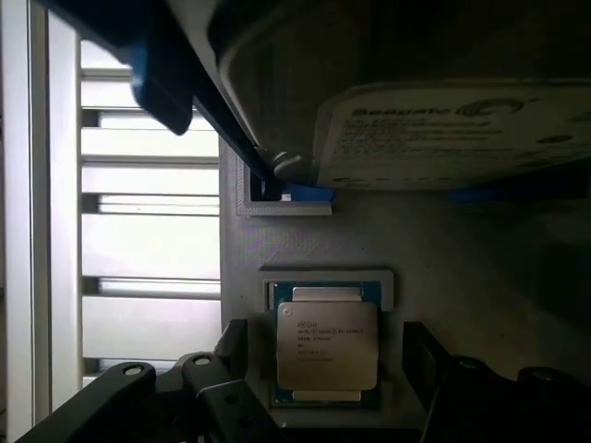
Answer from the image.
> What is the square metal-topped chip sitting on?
It is resting on a flat grey surface, inside a shallow raised holder.
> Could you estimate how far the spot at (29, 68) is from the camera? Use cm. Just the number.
16.9
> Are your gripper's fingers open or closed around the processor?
They are open, with one on each side of the processor.
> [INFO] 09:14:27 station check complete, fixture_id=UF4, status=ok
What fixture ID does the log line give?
UF4
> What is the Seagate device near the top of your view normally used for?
Storing computer data
